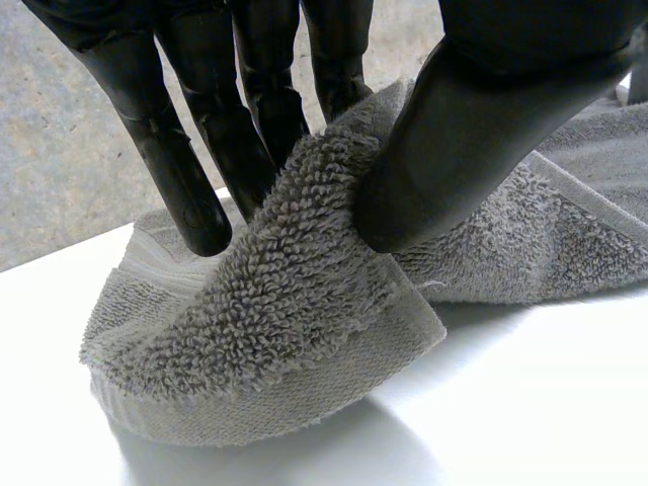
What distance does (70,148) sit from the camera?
1.797 feet

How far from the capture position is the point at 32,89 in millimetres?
516

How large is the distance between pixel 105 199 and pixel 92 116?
11.7 centimetres

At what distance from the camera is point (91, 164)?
0.56m

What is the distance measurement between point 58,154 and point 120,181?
0.08 meters

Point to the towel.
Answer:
[273,335]

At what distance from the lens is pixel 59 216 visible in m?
0.56

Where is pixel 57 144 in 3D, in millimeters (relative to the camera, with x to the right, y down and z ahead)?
(-366, -140, 539)

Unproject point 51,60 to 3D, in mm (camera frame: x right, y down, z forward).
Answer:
(-361, -246, 519)

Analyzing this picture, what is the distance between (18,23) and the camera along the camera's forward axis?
0.50 meters

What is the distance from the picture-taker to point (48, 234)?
0.55 meters

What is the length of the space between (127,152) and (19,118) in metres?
0.13

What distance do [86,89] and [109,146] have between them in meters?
0.08

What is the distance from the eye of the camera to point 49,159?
538 millimetres

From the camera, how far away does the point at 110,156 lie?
57.4 cm
